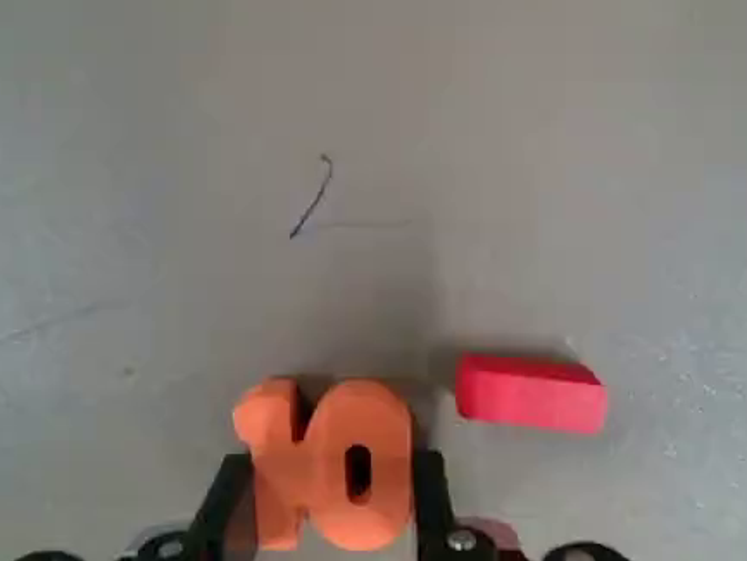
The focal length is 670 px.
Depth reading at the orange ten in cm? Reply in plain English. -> The orange ten sits about 14.8 cm away.
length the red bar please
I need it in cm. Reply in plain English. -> Looks like 3.2 cm.
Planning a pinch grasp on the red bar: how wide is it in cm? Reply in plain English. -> My estimate is 1.4 cm.
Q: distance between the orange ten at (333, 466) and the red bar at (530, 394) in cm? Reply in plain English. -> ~4.6 cm
